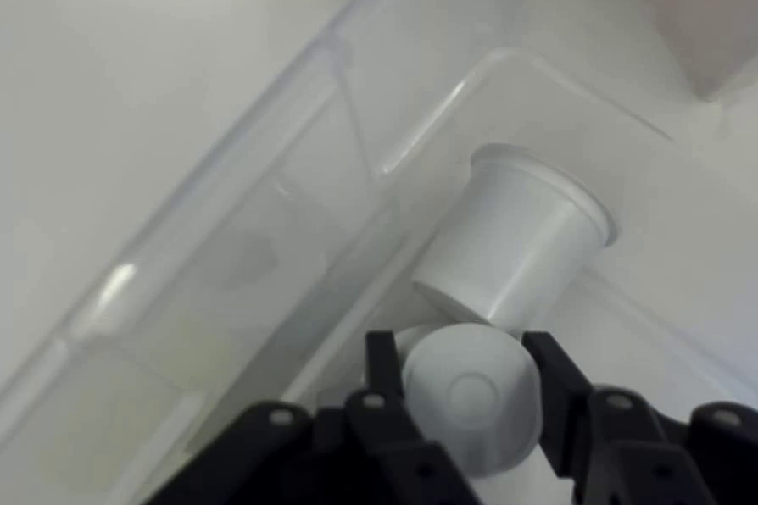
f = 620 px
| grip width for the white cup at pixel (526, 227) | 39 millimeters |
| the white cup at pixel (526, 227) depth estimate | 169 millimeters |
